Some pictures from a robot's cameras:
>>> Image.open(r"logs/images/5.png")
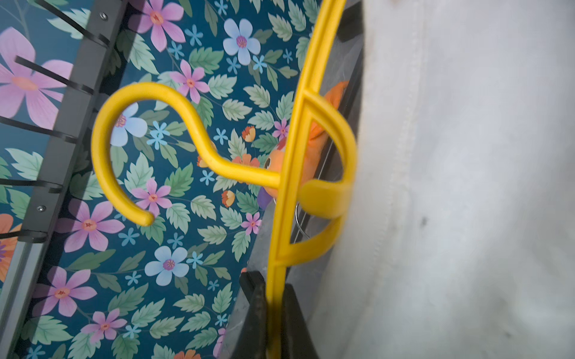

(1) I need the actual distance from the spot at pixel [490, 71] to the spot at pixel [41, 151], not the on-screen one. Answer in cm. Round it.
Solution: 51 centimeters
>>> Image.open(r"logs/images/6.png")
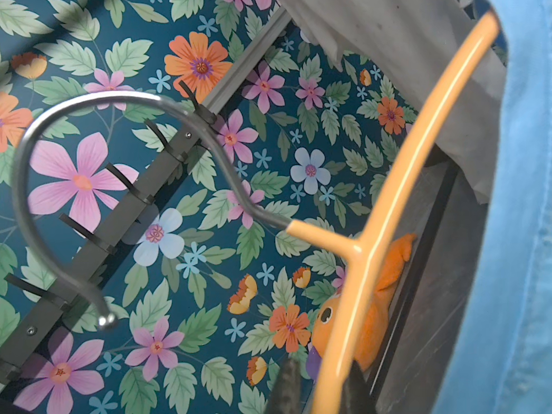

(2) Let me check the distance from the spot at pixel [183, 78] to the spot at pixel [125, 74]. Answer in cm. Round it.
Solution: 8 centimeters
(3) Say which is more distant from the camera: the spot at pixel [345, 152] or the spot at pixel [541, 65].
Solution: the spot at pixel [345, 152]
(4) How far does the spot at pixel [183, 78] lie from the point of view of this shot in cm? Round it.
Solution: 59 centimeters
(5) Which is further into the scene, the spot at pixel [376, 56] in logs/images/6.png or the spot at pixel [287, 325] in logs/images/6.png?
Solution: the spot at pixel [287, 325] in logs/images/6.png
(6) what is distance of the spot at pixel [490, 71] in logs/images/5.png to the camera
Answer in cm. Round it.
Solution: 6 centimeters
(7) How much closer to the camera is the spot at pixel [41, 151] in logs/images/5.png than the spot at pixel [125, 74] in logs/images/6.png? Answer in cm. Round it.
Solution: 24 centimeters
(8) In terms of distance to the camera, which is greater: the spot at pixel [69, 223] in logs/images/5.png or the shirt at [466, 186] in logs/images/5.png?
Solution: the spot at pixel [69, 223] in logs/images/5.png
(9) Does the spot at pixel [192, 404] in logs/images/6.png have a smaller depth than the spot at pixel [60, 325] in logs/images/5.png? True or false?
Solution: false
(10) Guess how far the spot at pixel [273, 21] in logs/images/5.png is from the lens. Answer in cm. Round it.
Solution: 49 centimeters
